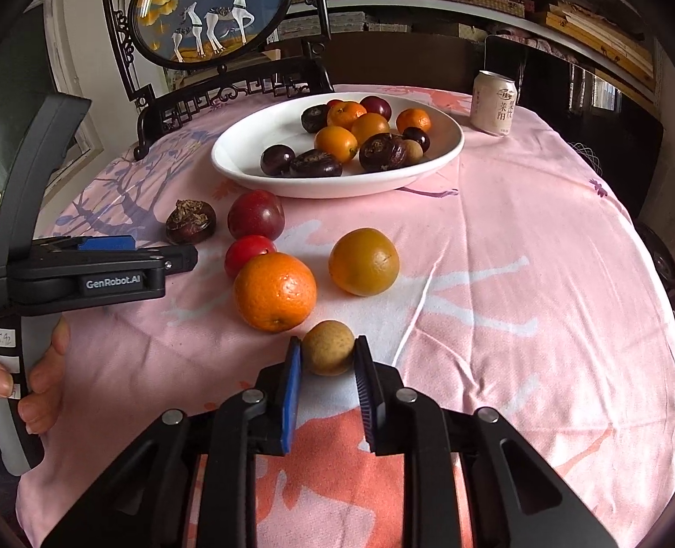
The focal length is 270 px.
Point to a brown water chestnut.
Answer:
(191,221)

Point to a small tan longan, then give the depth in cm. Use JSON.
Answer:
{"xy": [328, 348], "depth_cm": 10.9}

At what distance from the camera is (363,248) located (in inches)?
5.25

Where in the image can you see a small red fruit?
(245, 255)

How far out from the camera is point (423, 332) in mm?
132

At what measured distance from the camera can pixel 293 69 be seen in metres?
0.384

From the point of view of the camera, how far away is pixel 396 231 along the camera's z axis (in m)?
0.180

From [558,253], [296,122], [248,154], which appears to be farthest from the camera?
[296,122]

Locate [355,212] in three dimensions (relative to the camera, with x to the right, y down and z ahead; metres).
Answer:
(0.013, -0.045, 0.194)

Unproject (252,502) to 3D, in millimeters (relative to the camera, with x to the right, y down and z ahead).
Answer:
(-18, 50, 41)

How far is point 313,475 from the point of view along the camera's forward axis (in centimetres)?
9.2

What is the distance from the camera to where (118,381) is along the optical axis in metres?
0.118

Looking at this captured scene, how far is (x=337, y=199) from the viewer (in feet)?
0.673

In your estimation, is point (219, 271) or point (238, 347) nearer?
point (238, 347)

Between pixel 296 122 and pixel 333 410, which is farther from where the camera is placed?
pixel 296 122

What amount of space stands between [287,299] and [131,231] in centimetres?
21.5

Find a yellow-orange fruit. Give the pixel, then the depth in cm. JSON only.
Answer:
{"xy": [363, 262], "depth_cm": 13.2}

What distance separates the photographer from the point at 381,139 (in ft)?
0.660

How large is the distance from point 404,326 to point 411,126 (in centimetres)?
22.0

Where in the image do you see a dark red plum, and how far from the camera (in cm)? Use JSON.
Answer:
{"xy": [256, 214], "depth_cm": 16.0}

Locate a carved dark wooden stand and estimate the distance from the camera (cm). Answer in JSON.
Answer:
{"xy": [228, 90], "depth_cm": 39.6}

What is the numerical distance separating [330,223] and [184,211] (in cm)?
11.1

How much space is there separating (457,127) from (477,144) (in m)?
0.061
